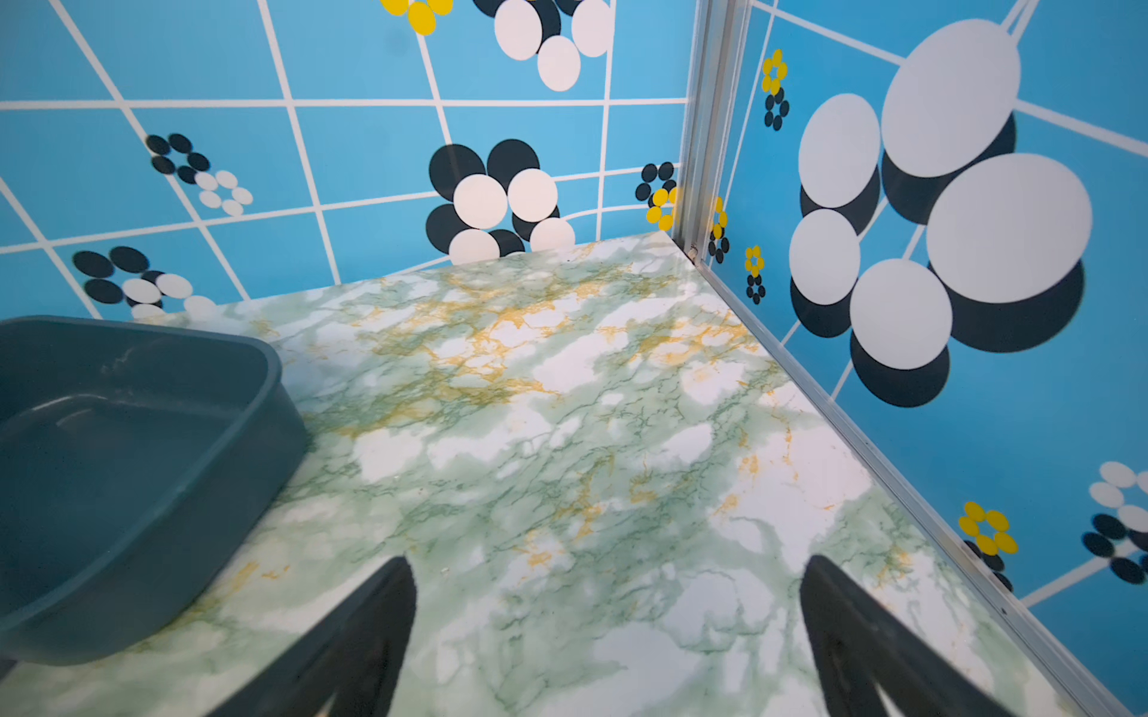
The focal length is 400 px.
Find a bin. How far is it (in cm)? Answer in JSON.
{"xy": [249, 447], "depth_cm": 22.0}
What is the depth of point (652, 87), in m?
0.434
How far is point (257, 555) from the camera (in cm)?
22.6
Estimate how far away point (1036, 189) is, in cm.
21.9
